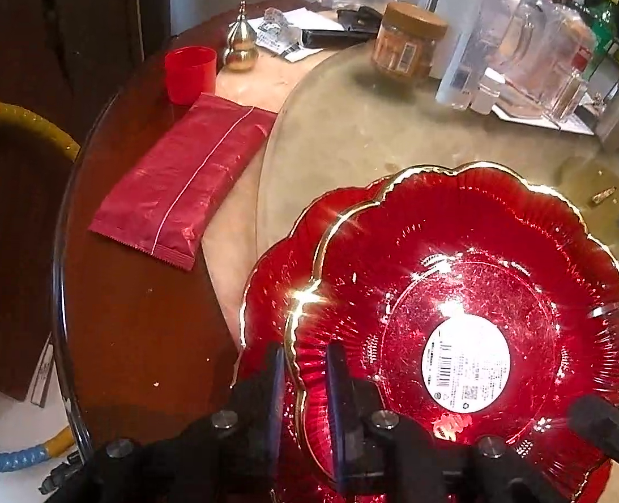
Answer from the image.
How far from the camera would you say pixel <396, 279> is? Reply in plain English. 144 millimetres, roughly.
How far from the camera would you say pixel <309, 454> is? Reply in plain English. 97 millimetres, roughly.
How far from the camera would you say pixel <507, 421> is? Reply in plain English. 121 millimetres, roughly.
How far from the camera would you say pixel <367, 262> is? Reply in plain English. 138 millimetres, roughly.
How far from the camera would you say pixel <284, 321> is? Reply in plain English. 116 millimetres, roughly.
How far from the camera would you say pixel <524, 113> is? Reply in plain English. 366 millimetres, roughly.
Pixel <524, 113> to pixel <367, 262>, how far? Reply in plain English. That's roughly 390 millimetres.
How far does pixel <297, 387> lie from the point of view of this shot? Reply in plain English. Depth: 106 millimetres.
